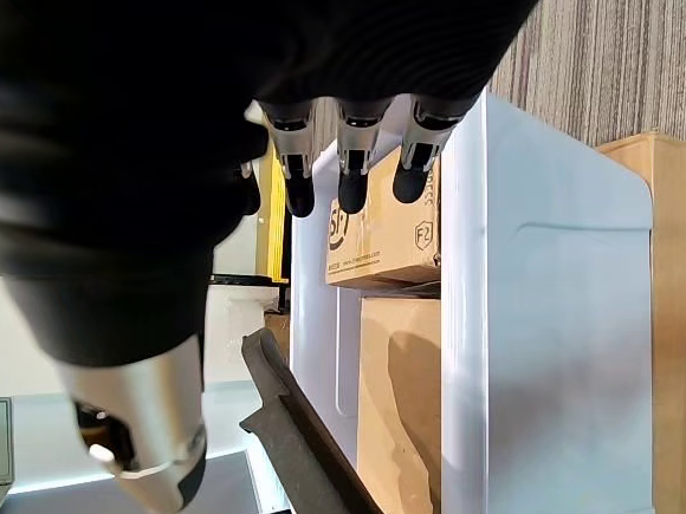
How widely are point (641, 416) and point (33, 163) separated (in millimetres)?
401

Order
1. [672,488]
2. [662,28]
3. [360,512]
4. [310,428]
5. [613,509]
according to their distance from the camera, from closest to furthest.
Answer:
[360,512]
[310,428]
[613,509]
[672,488]
[662,28]

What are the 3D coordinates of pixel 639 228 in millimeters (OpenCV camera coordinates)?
(246, -23, 314)

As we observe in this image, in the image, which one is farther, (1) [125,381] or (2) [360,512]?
(2) [360,512]

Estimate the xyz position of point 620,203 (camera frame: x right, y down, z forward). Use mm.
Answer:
(223, -42, 304)

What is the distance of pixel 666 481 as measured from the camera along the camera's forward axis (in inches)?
12.15

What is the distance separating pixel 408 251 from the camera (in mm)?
302

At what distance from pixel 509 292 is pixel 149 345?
0.22m

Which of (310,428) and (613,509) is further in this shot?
(613,509)

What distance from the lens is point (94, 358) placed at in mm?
63

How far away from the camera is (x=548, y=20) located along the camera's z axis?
2.002 feet

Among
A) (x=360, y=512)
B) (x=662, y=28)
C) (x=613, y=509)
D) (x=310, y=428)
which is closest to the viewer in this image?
(x=360, y=512)

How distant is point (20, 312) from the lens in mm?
59

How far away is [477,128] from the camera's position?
205 millimetres

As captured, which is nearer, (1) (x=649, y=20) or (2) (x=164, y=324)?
(2) (x=164, y=324)

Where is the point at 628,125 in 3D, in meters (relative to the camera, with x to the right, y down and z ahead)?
(0.369, -0.169, 0.493)

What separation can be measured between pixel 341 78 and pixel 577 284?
268 mm

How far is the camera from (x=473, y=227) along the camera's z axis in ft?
0.66

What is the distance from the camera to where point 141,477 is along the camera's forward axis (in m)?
0.08

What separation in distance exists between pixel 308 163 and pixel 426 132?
0.05m

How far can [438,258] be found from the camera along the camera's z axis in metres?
0.27

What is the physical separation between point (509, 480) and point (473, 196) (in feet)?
0.57

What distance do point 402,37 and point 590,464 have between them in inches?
12.62
